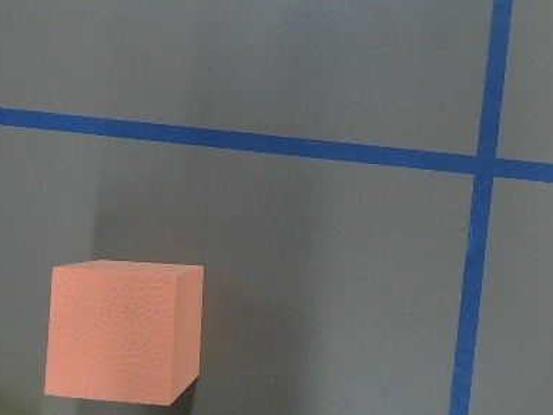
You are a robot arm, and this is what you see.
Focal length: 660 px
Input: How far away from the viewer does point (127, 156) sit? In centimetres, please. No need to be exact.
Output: Maybe 37 cm.
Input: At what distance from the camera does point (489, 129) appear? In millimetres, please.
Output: Maybe 355 mm.
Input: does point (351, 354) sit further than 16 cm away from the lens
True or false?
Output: true
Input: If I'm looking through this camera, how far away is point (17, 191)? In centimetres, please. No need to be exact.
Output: Depth: 37 cm.
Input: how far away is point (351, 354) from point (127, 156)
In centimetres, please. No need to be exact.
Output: 17 cm
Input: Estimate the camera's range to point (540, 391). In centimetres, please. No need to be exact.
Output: I'd say 35 cm.
